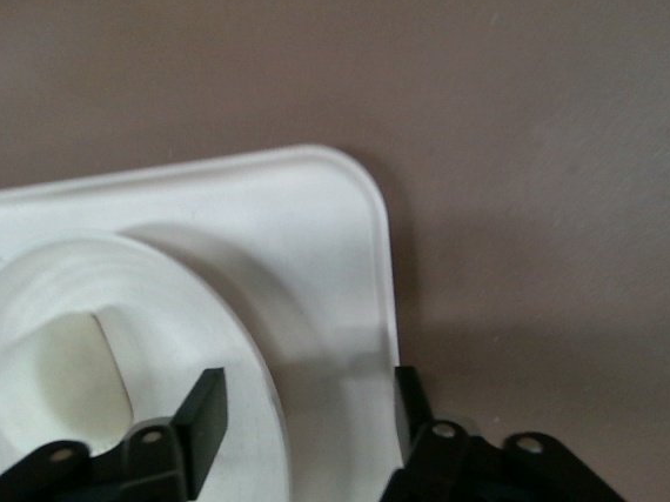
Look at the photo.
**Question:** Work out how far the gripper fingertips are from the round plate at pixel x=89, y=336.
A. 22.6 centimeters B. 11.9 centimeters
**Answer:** B. 11.9 centimeters

